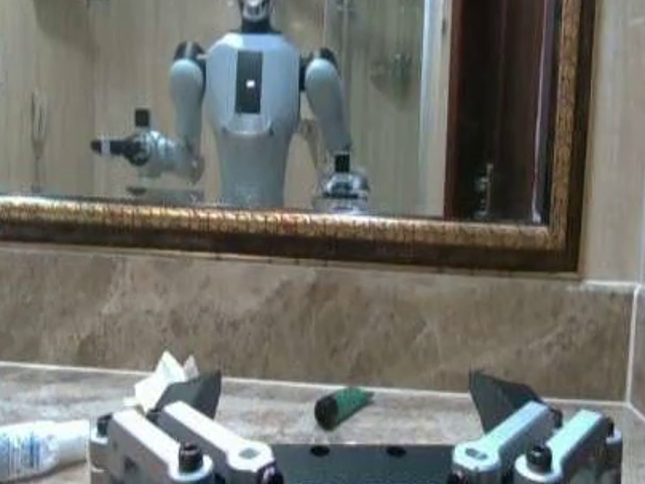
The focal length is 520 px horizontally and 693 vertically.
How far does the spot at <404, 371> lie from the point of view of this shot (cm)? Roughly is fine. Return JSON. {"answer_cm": 71}
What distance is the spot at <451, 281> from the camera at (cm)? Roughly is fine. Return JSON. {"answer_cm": 70}
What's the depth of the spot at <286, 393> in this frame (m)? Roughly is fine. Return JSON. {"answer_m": 0.69}
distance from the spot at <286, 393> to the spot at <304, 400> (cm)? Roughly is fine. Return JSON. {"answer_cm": 3}
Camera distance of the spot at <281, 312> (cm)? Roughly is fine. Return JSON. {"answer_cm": 71}
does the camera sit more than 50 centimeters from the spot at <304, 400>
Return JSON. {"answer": true}
